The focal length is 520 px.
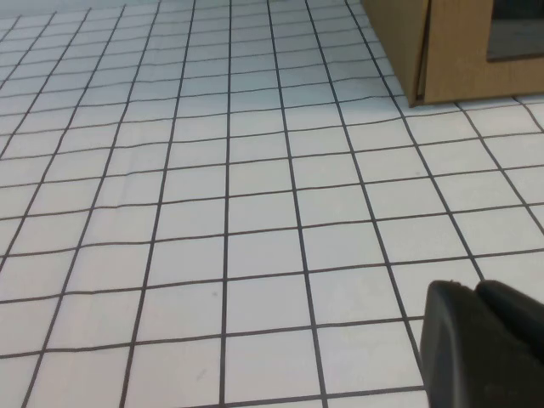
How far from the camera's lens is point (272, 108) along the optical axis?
465 millimetres

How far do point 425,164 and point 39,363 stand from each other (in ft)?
0.914

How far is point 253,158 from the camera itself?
40.6 cm

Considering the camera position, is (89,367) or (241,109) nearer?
(89,367)

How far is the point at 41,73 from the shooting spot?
1.889 ft

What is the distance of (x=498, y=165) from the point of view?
0.365 m

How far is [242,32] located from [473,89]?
0.979 feet

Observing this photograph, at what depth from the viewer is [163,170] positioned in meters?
0.406

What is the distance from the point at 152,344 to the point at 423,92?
286 mm

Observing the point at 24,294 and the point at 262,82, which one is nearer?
the point at 24,294

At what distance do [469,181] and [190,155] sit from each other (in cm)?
21.2

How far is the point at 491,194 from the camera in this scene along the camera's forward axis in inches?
13.51

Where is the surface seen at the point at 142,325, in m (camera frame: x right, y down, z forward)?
(-0.073, 0.065, 0.287)

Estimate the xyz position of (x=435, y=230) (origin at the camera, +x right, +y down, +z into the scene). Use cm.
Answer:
(10.0, 1.3, 32.1)

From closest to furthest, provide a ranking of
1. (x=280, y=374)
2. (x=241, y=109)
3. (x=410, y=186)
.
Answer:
(x=280, y=374) → (x=410, y=186) → (x=241, y=109)

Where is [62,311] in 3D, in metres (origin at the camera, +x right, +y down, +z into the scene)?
(-0.122, 0.059, 0.302)

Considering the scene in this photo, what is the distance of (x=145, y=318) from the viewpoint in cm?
29.2

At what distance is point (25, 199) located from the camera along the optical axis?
1.289 feet

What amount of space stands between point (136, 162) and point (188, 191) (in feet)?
0.211

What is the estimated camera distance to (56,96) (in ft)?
1.725

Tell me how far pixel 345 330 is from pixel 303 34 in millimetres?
411

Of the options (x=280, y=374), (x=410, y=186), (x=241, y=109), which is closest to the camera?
(x=280, y=374)
